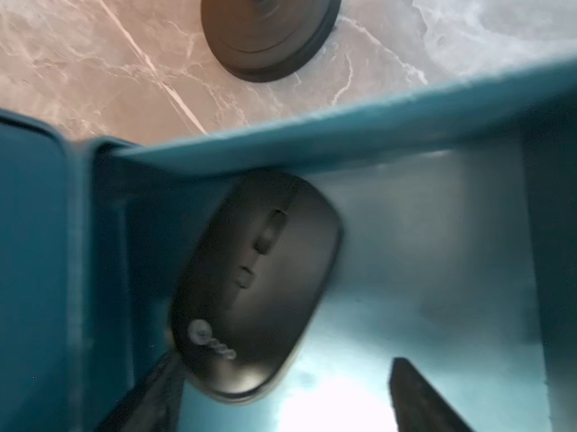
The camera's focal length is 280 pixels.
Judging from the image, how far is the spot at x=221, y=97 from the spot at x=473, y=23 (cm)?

18.7

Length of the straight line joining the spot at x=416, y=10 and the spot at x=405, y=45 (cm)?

2.2

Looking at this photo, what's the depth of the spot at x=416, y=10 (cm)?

18.8

